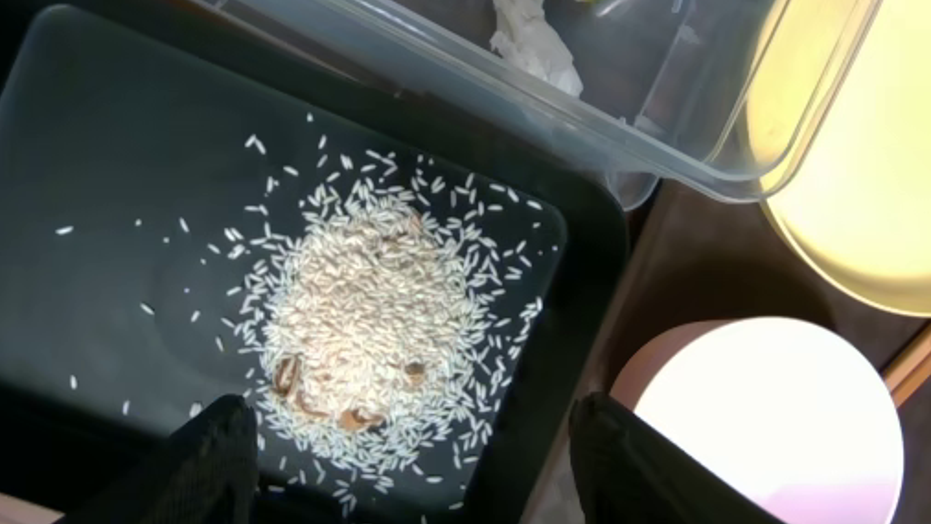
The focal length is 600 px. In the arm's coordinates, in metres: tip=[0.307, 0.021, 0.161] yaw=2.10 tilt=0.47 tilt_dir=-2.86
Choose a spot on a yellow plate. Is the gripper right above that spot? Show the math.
Yellow plate: at (880, 212)
Spot straight below the gripper: (359, 290)
Error right in the picture ≈ 0.249 m
Error up in the picture ≈ 0.037 m
Picture right, in the arm's axes = (cos(yaw), sin(yaw)) = (cos(2.10), sin(2.10)) = (-0.505, 0.863)
Picture up, in the arm's axes = (-sin(yaw), cos(yaw)) = (-0.863, -0.505)
Move = error right × picture right + error up × picture up = 0.249 × (-0.505, 0.863) + 0.037 × (-0.863, -0.505) = (-0.158, 0.196) m
Goal = tip + move = (0.307, 0.021) + (-0.158, 0.196) = (0.149, 0.217) m
Length of the move = √((-0.158)² + 0.196²) = 0.252 m
Lined up (within 0.02 m)? 0.252 ≥ 0.02, so no
